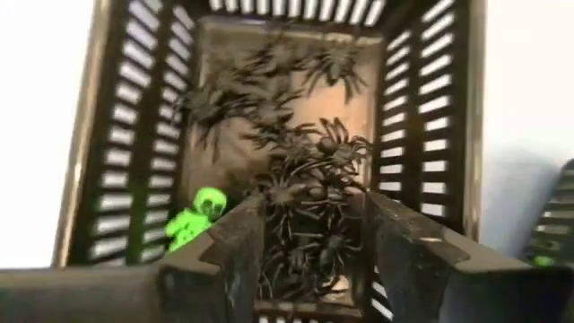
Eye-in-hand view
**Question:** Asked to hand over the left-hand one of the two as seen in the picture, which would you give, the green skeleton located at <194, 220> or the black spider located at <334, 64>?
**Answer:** The green skeleton

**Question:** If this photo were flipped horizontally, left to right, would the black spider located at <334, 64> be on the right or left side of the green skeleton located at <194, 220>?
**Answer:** Left

